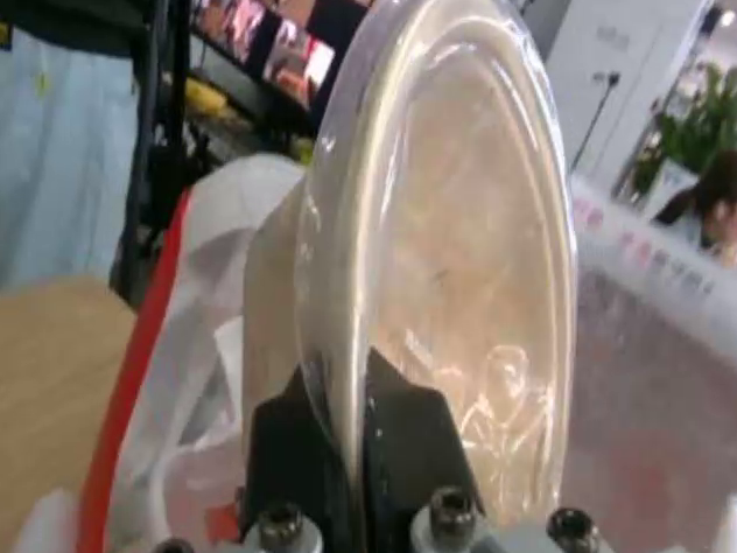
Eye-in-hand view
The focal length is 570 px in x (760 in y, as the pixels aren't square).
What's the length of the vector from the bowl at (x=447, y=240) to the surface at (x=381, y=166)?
about 6.7 cm
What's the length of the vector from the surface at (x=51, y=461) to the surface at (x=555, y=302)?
about 36.8 cm
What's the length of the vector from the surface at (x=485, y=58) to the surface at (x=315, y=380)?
about 9.0 cm
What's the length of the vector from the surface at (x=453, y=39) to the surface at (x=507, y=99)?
about 3.3 cm
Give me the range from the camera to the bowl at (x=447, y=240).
about 18.8 cm
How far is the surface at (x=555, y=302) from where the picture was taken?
about 20.5 cm
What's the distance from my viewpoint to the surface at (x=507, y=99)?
about 18.2 cm
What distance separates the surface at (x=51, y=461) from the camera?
about 39.4 cm
